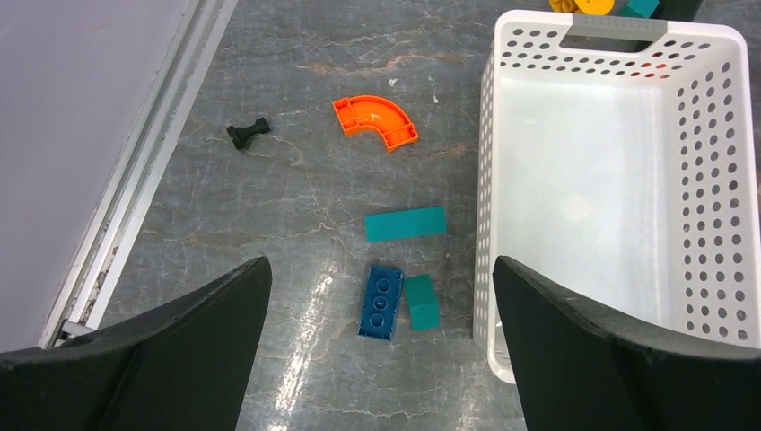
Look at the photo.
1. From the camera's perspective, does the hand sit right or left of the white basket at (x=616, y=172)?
Left
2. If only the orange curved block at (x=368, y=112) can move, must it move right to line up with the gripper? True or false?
True
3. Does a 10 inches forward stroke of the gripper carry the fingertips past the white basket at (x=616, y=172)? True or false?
True
